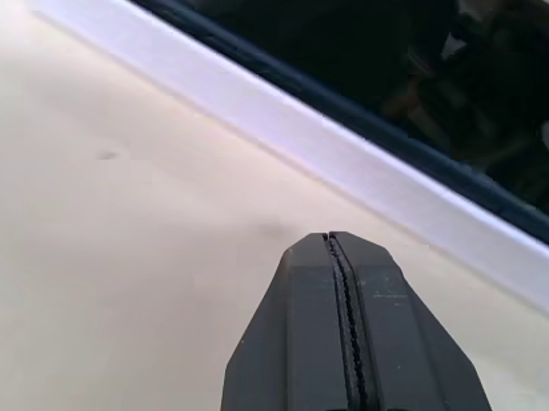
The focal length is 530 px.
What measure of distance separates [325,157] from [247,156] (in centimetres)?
1.9

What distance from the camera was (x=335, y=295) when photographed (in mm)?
72

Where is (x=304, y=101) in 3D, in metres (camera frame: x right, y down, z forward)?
(0.007, -0.023, 0.114)

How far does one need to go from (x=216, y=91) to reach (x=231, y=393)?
0.245ft

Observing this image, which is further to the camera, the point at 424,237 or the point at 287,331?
the point at 424,237

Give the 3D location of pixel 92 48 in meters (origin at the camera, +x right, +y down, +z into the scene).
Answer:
(-0.044, -0.038, 0.127)

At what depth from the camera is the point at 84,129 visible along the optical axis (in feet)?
0.386

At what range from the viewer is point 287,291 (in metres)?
0.074

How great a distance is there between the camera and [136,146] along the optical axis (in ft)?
0.388

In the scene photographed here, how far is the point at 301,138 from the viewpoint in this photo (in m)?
0.116

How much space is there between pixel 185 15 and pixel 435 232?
7.4 cm

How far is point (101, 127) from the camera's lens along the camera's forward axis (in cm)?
11.9

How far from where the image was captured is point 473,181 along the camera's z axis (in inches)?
4.43

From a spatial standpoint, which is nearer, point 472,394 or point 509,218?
point 472,394

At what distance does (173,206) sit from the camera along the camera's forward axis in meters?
0.113

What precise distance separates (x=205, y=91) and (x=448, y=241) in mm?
65

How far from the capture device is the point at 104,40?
12.4 cm

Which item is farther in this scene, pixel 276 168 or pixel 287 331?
pixel 276 168

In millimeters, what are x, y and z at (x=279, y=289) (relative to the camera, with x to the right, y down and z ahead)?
(1, 12, 77)

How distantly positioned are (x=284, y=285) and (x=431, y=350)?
0.022 m

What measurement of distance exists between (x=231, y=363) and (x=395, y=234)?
0.065 metres
